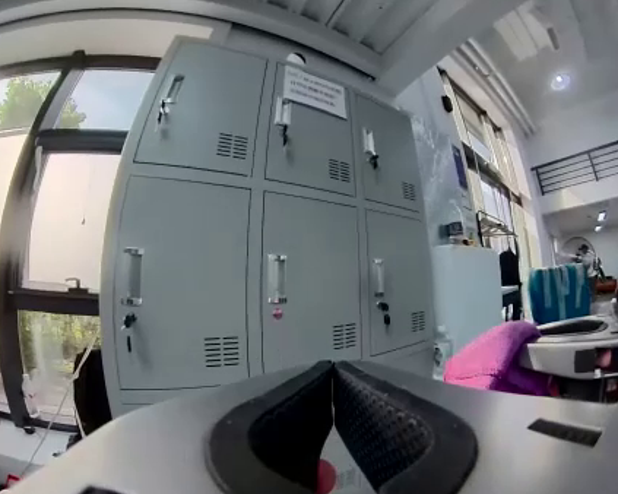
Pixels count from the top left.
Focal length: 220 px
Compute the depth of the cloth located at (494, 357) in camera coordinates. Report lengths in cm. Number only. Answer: 12.6
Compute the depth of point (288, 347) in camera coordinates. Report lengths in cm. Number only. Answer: 45.0
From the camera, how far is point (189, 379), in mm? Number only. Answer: 356
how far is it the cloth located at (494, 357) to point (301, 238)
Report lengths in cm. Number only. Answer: 42.5
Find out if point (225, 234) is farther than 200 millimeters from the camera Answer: yes
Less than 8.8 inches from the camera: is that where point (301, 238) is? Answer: no
